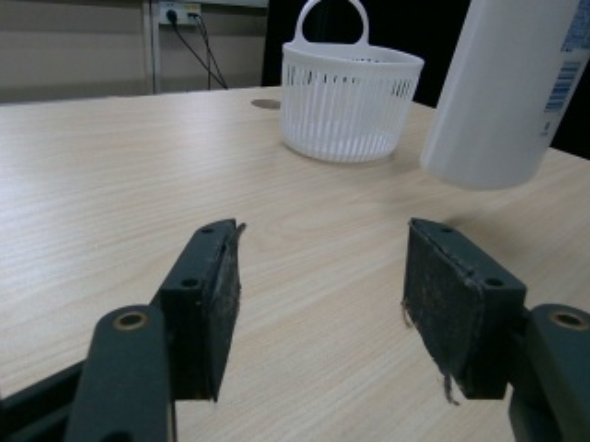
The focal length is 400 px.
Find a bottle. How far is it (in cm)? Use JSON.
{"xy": [528, 39], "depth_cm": 21.3}
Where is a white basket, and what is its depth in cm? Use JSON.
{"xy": [349, 81], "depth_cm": 34.2}
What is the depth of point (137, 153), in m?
0.357
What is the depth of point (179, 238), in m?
0.253
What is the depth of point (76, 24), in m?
1.348
